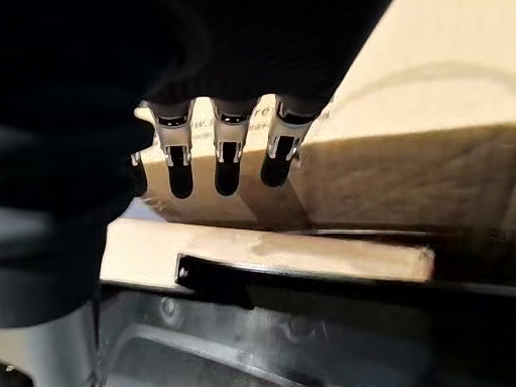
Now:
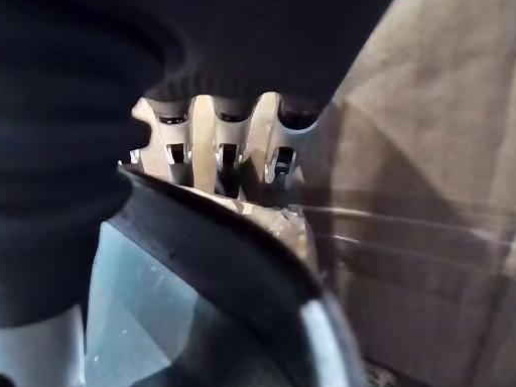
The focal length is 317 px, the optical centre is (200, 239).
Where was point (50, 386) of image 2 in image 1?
on the gripper
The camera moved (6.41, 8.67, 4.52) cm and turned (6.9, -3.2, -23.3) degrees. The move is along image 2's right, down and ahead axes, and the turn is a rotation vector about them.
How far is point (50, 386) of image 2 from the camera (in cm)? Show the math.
In image 1: it moves with the camera, so can't triangulate
Estimated depth ≈ 7.0 cm
